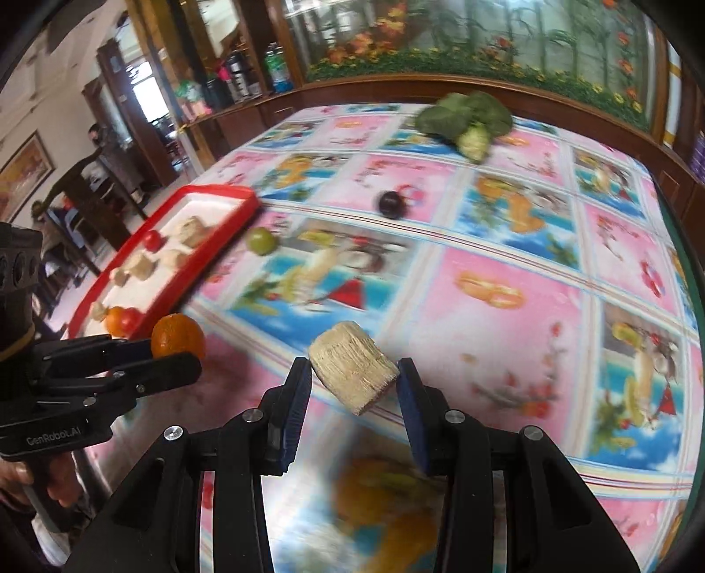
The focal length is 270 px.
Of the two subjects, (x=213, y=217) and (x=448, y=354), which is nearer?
(x=448, y=354)

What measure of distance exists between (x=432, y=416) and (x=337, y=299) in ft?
0.43

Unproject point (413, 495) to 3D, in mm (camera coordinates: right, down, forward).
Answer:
(33, 105, 110)

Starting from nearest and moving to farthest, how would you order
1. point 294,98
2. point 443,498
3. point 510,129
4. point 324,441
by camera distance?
1. point 443,498
2. point 324,441
3. point 510,129
4. point 294,98

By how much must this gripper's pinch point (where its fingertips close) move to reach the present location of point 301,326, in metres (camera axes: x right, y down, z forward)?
(-0.035, -0.013, 0.060)

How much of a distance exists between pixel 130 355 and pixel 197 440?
0.369 feet

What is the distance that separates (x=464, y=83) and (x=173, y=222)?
1.11 metres

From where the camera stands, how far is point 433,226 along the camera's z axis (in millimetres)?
224

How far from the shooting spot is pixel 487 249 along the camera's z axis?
0.648 feet

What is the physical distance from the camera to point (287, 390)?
0.09 m

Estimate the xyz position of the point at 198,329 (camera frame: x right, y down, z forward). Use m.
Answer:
(-0.093, 0.022, 0.146)

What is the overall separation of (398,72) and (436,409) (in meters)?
1.30

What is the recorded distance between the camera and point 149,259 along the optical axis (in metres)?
0.27

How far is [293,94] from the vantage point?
3.671ft

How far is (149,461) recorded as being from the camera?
0.161 feet

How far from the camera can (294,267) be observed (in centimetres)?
22.7

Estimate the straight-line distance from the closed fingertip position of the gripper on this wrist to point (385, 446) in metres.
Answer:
0.05

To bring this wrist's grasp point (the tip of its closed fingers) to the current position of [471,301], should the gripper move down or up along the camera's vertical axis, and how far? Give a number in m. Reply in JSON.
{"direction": "up", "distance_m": 0.032}

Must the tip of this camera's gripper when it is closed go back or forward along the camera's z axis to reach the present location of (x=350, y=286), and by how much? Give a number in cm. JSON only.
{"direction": "forward", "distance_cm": 7.3}

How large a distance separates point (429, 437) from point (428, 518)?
0.08 metres

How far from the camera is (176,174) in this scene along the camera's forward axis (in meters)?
2.91

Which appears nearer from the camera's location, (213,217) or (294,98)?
(213,217)

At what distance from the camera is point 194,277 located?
234mm

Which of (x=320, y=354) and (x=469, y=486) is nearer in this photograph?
(x=469, y=486)

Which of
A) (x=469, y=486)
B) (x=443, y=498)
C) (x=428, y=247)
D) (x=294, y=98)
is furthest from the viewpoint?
(x=294, y=98)

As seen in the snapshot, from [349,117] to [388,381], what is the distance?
50.1cm

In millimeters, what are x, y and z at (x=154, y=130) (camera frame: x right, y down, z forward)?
(-2571, -2147, 2366)
